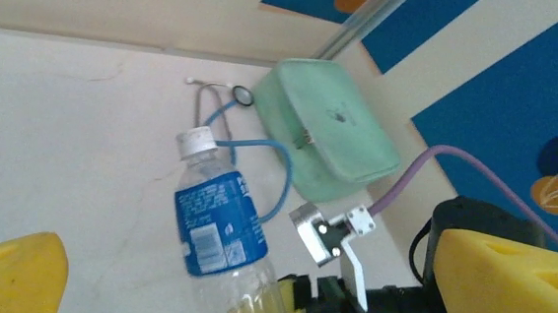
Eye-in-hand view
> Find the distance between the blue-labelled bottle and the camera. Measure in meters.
0.278 meters, roughly.
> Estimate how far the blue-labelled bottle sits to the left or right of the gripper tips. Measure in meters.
Roughly 0.016 meters left.
